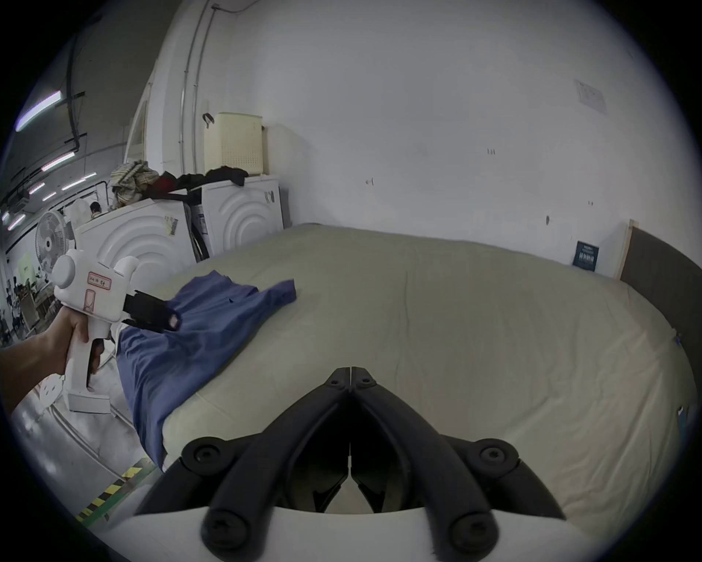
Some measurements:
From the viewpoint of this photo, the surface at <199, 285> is 53.0cm away.
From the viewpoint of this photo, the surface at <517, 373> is 23.6cm away.
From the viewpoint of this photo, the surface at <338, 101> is 94.6cm away.
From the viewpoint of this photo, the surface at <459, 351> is 30.1cm away.
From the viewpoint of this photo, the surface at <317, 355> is 31.6cm away.
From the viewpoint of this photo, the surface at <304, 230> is 112.0cm away.
